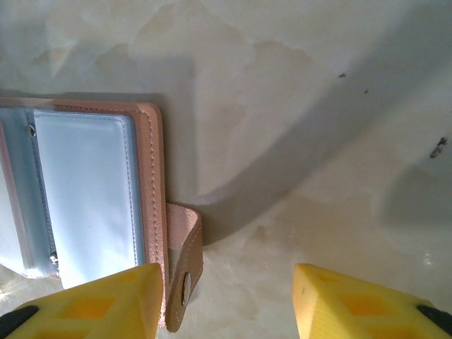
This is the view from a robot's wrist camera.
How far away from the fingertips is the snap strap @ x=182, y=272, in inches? 0.6 in.
